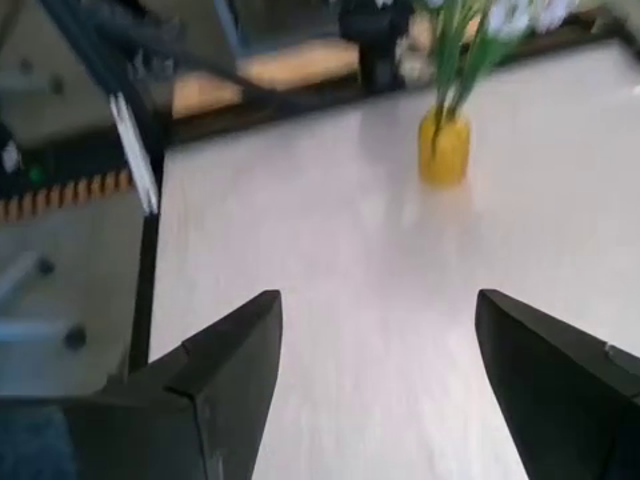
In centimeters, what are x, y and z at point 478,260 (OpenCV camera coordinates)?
(17.7, 2.3, 47.6)

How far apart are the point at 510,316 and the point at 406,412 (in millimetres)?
352

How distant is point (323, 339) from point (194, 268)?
19.7 centimetres

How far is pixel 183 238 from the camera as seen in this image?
0.586 metres

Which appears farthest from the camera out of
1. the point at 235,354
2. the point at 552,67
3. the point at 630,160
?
the point at 552,67

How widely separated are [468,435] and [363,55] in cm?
51.6

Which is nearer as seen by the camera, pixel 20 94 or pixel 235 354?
pixel 235 354

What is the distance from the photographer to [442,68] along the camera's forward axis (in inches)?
17.51

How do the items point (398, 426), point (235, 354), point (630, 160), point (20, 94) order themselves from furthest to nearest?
point (20, 94) > point (630, 160) > point (398, 426) > point (235, 354)

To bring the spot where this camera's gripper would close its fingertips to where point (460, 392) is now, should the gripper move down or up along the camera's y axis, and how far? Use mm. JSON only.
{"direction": "down", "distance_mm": 127}

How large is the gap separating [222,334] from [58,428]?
0.043m

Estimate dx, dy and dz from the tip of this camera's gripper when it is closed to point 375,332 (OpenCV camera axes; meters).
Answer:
(0.043, 0.079, 0.347)

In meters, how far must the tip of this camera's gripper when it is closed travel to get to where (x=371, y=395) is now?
0.341

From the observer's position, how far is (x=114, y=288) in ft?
4.731

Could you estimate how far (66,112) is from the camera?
234.1 centimetres

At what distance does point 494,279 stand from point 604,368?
422 millimetres

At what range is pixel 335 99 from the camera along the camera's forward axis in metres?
0.658

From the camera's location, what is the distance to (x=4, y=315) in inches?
58.09

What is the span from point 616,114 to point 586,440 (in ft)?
2.052

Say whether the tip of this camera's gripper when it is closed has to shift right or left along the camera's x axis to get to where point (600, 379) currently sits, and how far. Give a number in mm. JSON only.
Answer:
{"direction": "right", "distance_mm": 26}

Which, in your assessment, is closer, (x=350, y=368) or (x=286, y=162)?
(x=350, y=368)

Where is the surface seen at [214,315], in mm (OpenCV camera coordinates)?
(-122, 87, 509)

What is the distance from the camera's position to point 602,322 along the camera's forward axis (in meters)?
0.410

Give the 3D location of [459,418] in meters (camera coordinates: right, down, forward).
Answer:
(0.128, 0.164, 0.392)

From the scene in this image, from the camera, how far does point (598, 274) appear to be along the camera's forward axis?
43.8 cm

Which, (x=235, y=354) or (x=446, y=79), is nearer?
(x=235, y=354)

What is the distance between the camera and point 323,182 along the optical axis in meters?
0.590
